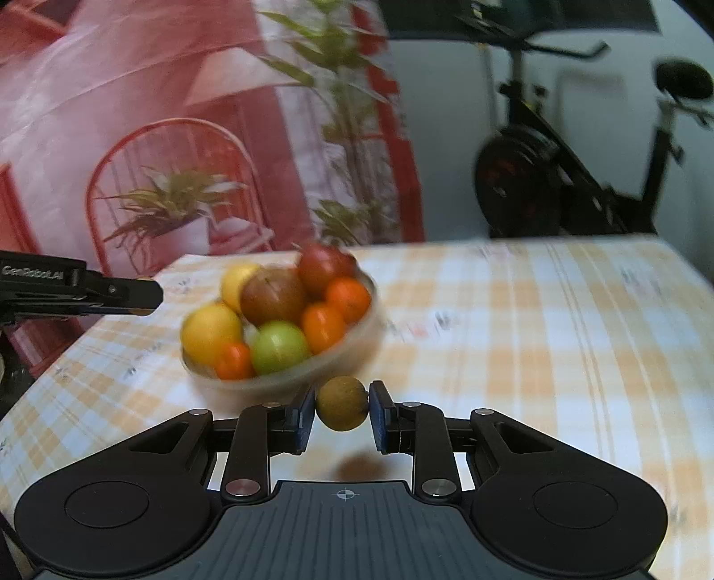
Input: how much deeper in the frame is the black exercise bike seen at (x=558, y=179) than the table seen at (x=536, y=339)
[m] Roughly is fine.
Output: 0.68 m
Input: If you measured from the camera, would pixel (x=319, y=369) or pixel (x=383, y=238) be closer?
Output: Pixel (x=319, y=369)
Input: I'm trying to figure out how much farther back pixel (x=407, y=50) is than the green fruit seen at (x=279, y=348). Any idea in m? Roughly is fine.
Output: 0.82 m
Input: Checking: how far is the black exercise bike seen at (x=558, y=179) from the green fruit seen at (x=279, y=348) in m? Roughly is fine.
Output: 1.15 m
